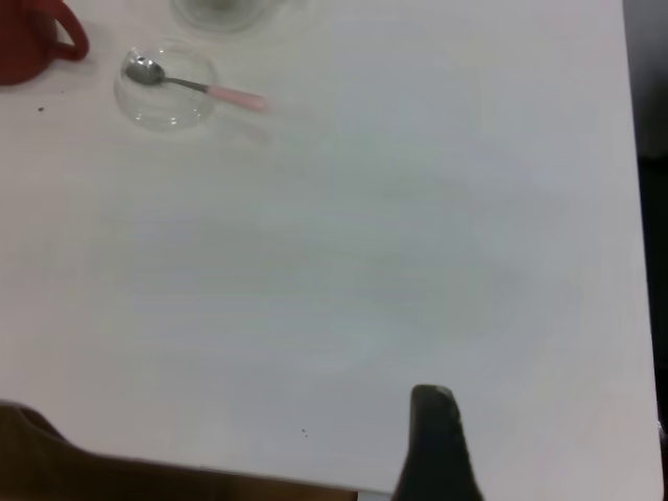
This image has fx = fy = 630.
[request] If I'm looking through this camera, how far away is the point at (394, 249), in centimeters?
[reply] About 50.2 cm.
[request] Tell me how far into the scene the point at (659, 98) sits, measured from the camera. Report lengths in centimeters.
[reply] I'd say 93.0 cm.
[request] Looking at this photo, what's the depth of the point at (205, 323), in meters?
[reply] 0.468 m.
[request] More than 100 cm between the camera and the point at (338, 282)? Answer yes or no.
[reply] No.
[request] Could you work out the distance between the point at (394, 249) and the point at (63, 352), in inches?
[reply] That's roughly 10.0 in.
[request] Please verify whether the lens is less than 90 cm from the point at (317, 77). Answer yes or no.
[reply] Yes.
